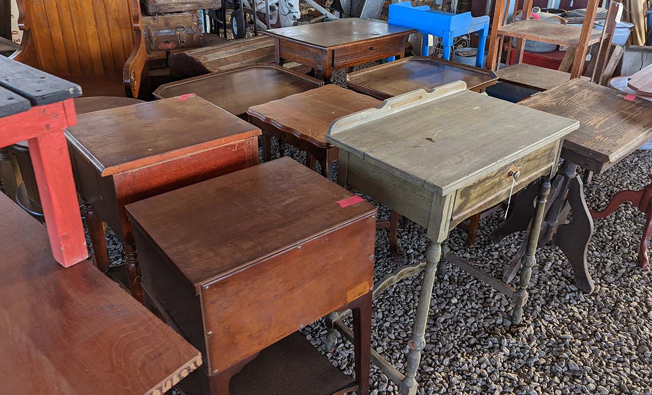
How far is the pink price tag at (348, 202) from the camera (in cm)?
138.5
